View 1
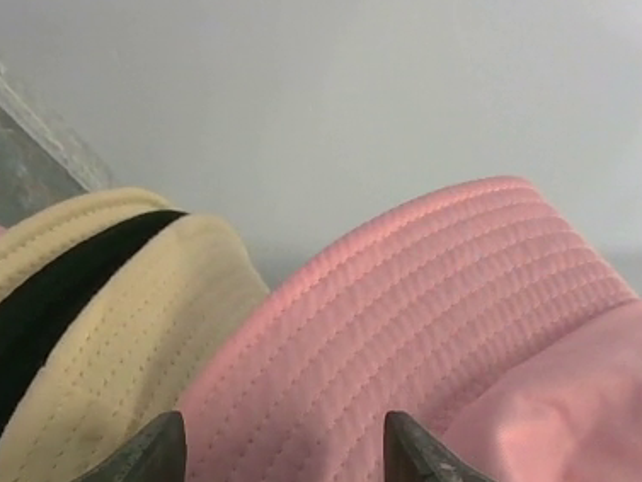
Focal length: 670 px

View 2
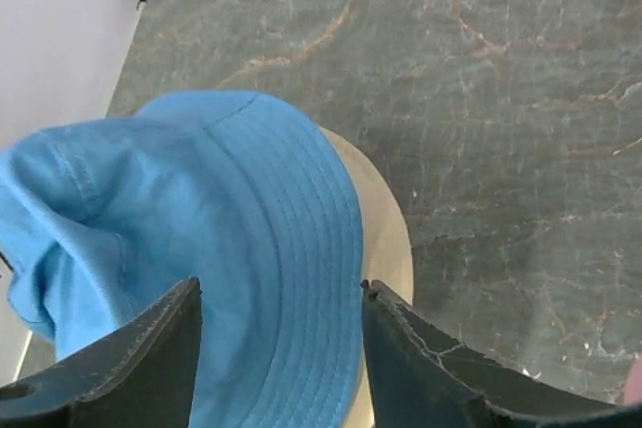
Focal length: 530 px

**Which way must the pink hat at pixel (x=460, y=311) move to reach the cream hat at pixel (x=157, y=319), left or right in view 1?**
Left

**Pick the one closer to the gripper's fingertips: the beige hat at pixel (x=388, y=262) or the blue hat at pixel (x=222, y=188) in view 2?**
The blue hat

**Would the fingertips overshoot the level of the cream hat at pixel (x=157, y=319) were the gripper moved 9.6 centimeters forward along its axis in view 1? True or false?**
True

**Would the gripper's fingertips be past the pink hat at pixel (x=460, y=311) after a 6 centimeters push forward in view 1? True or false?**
True

